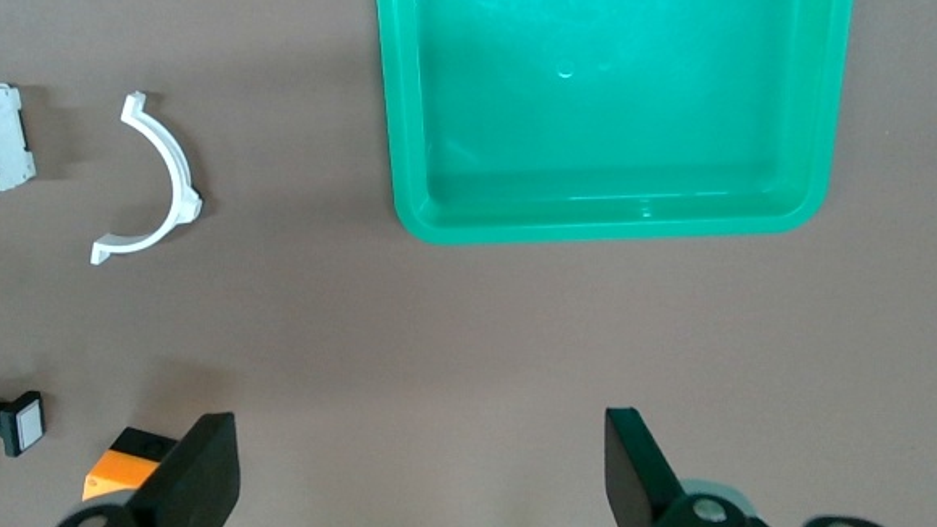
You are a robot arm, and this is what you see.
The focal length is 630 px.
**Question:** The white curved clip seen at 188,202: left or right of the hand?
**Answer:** Confirmed: left.

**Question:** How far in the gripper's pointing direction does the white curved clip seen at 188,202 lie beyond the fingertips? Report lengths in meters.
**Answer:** I'd say 0.35 meters.

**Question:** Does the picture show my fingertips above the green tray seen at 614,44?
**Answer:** No.

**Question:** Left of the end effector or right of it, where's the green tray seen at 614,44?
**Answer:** The answer is right.

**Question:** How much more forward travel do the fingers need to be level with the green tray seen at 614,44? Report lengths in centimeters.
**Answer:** The green tray seen at 614,44: 32 centimeters.

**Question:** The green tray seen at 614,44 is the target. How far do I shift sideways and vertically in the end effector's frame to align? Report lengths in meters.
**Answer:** The gripper should go 0.13 meters to the right and 0.14 meters up.

